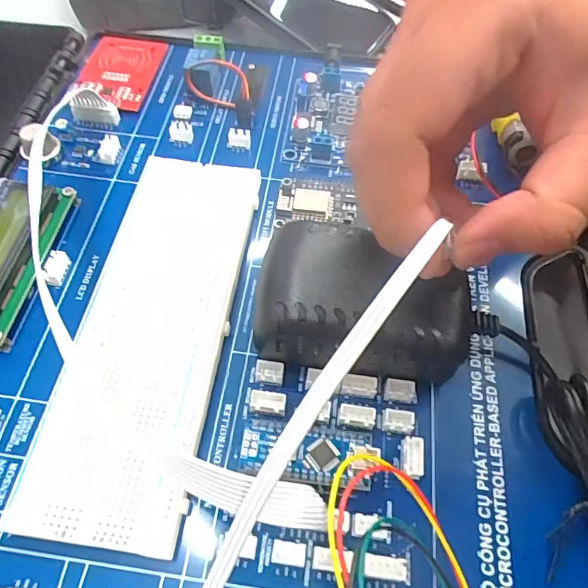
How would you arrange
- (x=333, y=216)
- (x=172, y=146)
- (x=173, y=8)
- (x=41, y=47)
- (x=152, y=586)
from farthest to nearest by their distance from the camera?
(x=173, y=8)
(x=41, y=47)
(x=172, y=146)
(x=333, y=216)
(x=152, y=586)

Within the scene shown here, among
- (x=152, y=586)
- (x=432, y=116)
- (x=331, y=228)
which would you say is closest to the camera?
(x=432, y=116)

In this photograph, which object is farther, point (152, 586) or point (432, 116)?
point (152, 586)

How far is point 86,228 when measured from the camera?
0.746ft

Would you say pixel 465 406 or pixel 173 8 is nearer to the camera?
pixel 465 406

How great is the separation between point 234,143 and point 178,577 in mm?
194

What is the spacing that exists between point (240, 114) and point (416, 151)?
0.157 m

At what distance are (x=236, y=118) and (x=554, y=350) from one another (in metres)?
0.195

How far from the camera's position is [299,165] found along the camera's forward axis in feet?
0.815

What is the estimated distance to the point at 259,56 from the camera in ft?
0.951

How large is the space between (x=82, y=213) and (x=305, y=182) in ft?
0.347

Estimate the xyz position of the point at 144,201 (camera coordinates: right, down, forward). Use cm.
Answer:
(-6.9, -4.3, 22.8)

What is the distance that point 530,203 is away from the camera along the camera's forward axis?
13.3 cm

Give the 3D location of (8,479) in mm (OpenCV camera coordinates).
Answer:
(-98, 64, 169)

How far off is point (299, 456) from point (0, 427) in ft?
0.356

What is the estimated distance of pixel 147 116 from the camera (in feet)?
0.864

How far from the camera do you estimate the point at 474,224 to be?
0.141 metres

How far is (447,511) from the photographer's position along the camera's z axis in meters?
0.171

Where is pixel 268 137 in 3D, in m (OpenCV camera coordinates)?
(-0.014, -0.084, 0.262)

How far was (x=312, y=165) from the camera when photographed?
248 mm

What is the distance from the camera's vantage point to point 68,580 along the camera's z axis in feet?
0.506

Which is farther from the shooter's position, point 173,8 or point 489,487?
point 173,8

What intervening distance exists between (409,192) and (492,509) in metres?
0.115
